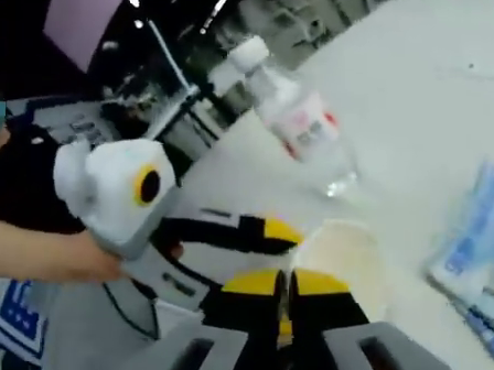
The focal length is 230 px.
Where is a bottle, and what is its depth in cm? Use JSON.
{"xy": [291, 109], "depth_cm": 18.2}
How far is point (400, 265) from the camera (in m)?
0.155
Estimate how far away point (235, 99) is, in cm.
203.1
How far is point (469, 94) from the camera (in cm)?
21.4
